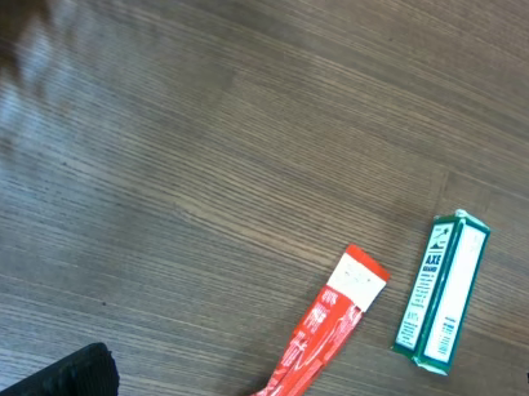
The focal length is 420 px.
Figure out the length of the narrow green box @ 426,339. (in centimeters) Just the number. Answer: 9.9
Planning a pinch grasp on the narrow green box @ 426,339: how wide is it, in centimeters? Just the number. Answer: 3.7
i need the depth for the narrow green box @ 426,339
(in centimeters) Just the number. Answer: 25.2
